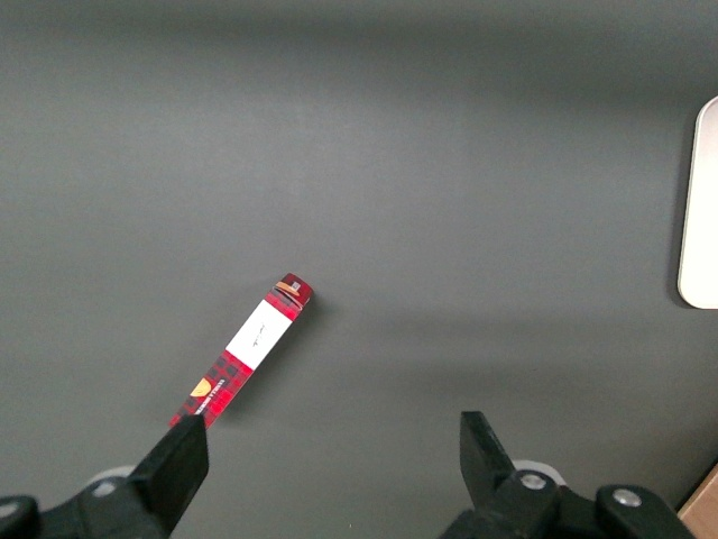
How far off is pixel (476, 421) from whoever took this picture (cm)?
Answer: 13.1
how far away is pixel (130, 347) from pixel (665, 200)
(in cm)
Answer: 71.0
Find the distance between pixel (238, 330) and the camera. (in cm)
Answer: 59.0
Report the depth value at pixel (130, 483). (in cm)
Answer: 10.0
